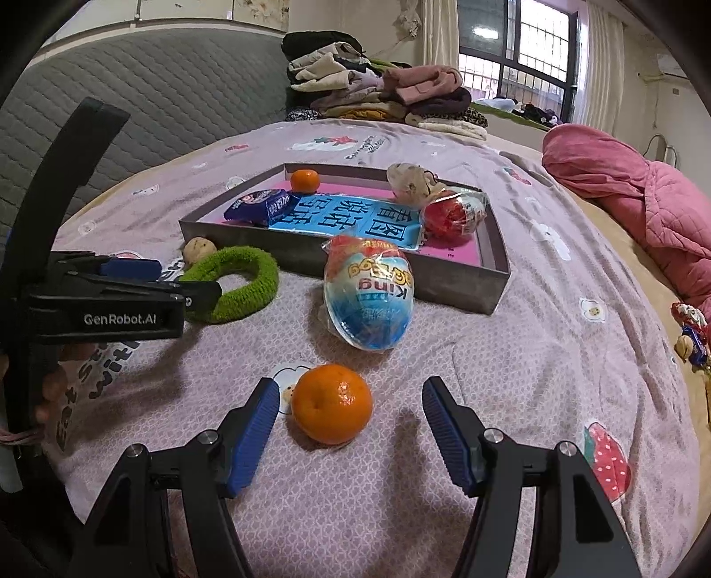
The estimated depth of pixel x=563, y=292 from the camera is 7.9 in.
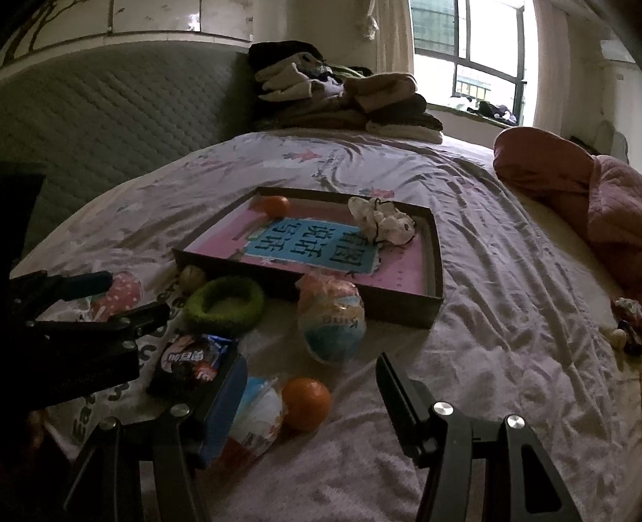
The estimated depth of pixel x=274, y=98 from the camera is 46.4 in.
